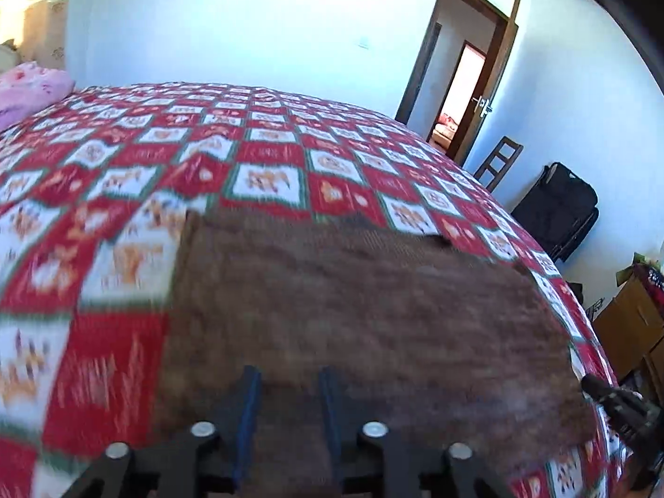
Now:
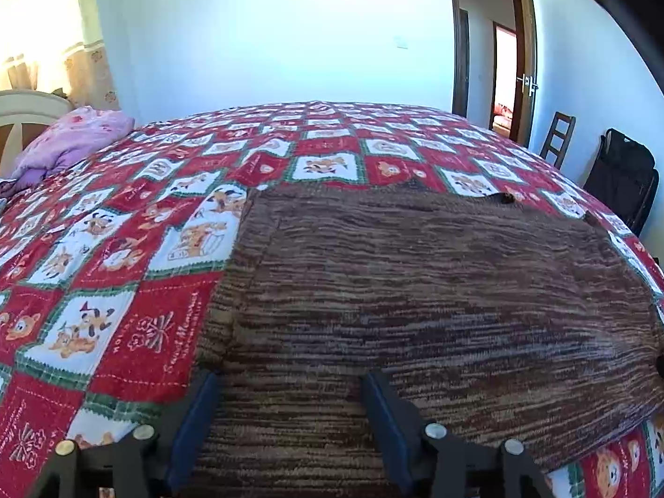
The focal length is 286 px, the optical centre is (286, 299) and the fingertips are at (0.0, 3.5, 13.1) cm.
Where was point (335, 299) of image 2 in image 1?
[280, 366]
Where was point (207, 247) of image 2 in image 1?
[143, 276]
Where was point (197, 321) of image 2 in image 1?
[143, 376]
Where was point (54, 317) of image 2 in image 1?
out of view
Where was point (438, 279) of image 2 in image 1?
[377, 344]
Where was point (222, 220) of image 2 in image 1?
[158, 242]
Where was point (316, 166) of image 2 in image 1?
[258, 180]
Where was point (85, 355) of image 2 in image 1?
[29, 401]
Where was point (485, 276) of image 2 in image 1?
[419, 340]
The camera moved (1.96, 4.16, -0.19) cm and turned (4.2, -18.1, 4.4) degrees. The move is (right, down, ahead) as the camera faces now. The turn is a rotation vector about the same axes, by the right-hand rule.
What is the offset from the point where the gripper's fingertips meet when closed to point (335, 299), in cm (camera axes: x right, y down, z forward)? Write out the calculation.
In image 1: (280, 366)
Lens distortion: small
Without the rotation = (280, 366) rotated by (-4.2, 18.1, -4.4) degrees = (380, 389)
Shift in y = 389 − 299 = 90 px
Pixels from centre = 389 − 299 = 90 px
Depth = (focal length × move down − pixels from centre × move ahead) ÷ shift = (286 × 4.16 − 90 × (-0.19)) ÷ 90 = (1189.76 − (-17.1)) ÷ 90 = 1206.86 ÷ 90 = 13.4 cm
Right of the camera = (x − centre x) × depth ÷ focal length = (335 − 286) × 13.4 ÷ 286 = 2.3 cm
Down from the camera = (y − centre y) × depth ÷ focal length = (299 − 299) × 13.4 ÷ 286 = 0.0 cm
From the fingertips = (right, down, depth) − fingertips = (2.3, 0.0, 13.4) − (0.0, 3.5, 13.1) = (2.3, -3.5, 0.3) cm
Between the fingers? no
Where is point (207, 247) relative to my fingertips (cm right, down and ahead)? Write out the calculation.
In image 1: (143, 276)
Lens distortion: large, but it has little effect on this depth
Without the rotation = (143, 276) rotated by (-4.2, 18.1, -4.4) degrees = (243, 305)
Shift in y = 305 − 247 = 58 px
Pixels from centre = 305 − 299 = 6 px
Depth = (focal length × move down − pixels from centre × move ahead) ÷ shift = (286 × 4.16 − 6 × (-0.19)) ÷ 58 = (1189.76 − (-1.14)) ÷ 58 = 1190.9 ÷ 58 = 20.5 cm
Right of the camera ≈ -5.9 cm
Down from the camera ≈ -3.9 cm
From the fingertips = (right, down, depth) − fingertips = (-5.9, -3.9, 20.5) − (0.0, 3.5, 13.1) = (-5.9, -7.4, 7.4) cm
Between the fingers? no
